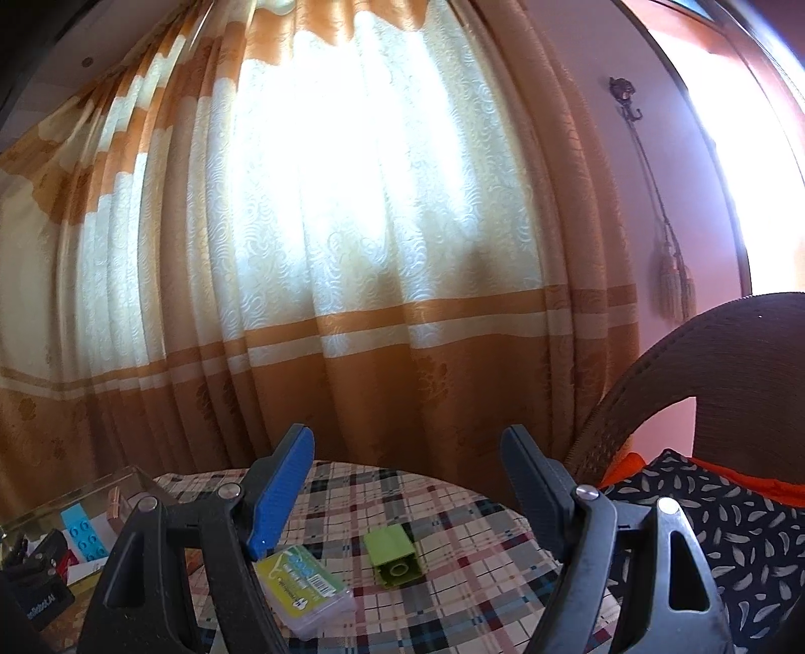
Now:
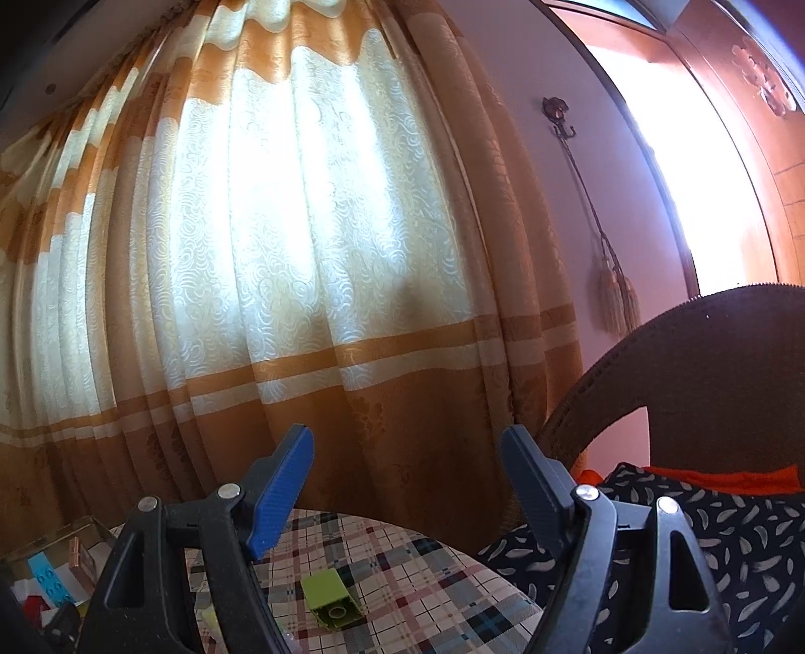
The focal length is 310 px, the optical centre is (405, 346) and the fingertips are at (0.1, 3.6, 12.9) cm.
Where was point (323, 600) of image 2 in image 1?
[386, 556]
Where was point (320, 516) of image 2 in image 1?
[379, 472]
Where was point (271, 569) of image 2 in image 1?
[326, 524]
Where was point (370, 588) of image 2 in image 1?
[431, 546]
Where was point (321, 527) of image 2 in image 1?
[380, 483]
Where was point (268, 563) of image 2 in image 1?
[323, 517]
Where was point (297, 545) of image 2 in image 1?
[355, 500]
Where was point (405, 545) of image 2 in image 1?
[467, 505]
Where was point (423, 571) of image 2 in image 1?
[485, 532]
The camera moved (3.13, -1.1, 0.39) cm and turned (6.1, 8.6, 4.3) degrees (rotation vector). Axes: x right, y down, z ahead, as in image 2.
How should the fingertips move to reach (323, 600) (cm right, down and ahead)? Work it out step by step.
In image 1: (386, 556)
Lens distortion: too large to triangulate
Estimated depth ≈ 15.6 cm
Right of the camera ≈ -5.7 cm
Down from the camera ≈ 17.6 cm
Offset = (right, down, depth) - fingertips = (-5.7, 17.6, 15.6) - (0.1, 3.6, 12.9) = (-5.8, 14.0, 2.7) cm
Would the fingertips close on that exact spot? no
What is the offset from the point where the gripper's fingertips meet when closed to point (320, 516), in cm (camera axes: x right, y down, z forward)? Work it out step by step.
In image 1: (379, 472)
Lens distortion: too large to triangulate
Estimated depth ≈ 31.4 cm
Right of the camera ≈ -10.0 cm
Down from the camera ≈ 19.9 cm
Offset = (right, down, depth) - fingertips = (-10.0, 19.9, 31.4) - (0.1, 3.6, 12.9) = (-10.1, 16.3, 18.5) cm
Would the fingertips close on that exact spot? no
